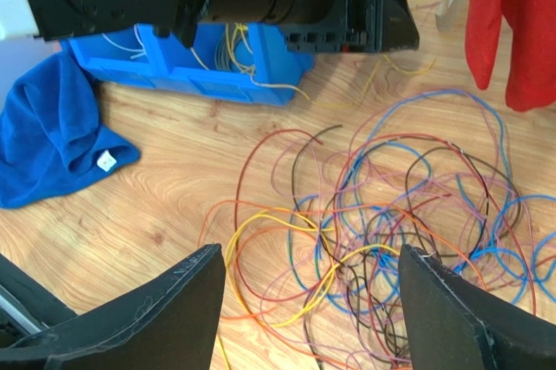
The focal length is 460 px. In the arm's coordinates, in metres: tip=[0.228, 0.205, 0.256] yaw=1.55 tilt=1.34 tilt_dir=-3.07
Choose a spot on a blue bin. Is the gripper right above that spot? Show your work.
Blue bin: at (165, 67)
Where the gripper would land: (428, 348)
Gap right in the picture ~ -0.243 m
Gap up in the picture ~ 0.303 m
Picture right, in the arm's axes = (cos(yaw), sin(yaw)) = (cos(1.55), sin(1.55)) = (0.021, 1.000)
Picture up, in the arm's axes = (-sin(yaw), cos(yaw)) = (-1.000, 0.021)
Move = gap right * picture right + gap up * picture up = -0.243 * (0.021, 1.000) + 0.303 * (-1.000, 0.021) = (-0.308, -0.237) m
New position = tip + move = (0.228, 0.205) + (-0.308, -0.237) = (-0.080, -0.032) m
Length of the move = sqrt((-0.308)**2 + (-0.237)**2) = 0.389 m
Lined up (within 0.02 m)? 0.389 >= 0.02, so no
